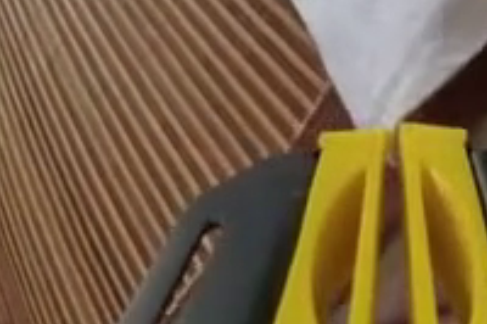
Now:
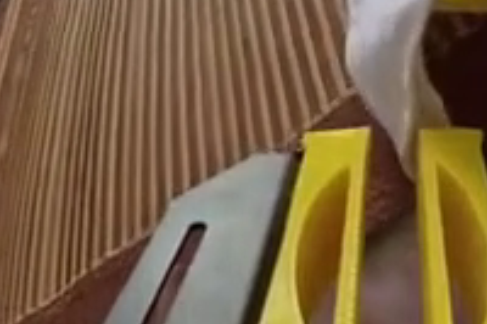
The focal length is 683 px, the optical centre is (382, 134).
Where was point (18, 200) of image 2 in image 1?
[31, 304]
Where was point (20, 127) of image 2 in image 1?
out of view
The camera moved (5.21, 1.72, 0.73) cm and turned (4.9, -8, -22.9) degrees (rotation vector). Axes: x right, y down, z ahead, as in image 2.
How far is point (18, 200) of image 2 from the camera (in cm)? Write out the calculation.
In image 1: (31, 304)
Lens distortion: too large to triangulate
Estimated depth ≈ 53.1 cm
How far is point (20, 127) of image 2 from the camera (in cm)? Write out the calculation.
In image 1: out of view, so can't triangulate
Estimated depth ≈ 61.1 cm
